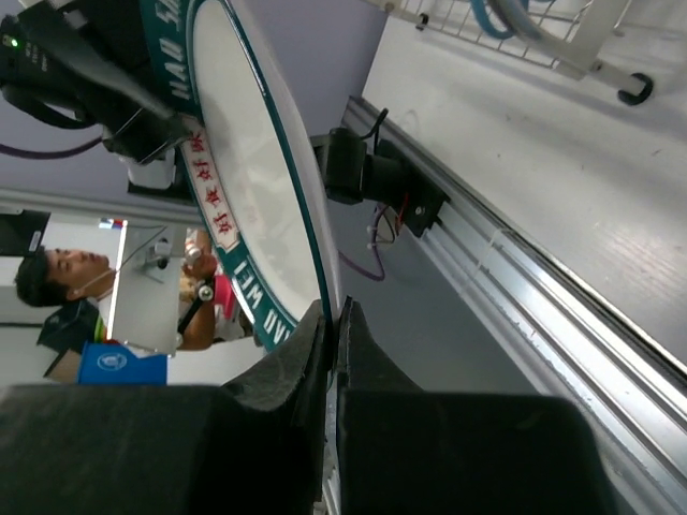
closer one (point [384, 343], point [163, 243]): point [384, 343]
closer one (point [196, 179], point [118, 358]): point [196, 179]
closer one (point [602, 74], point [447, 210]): point [602, 74]
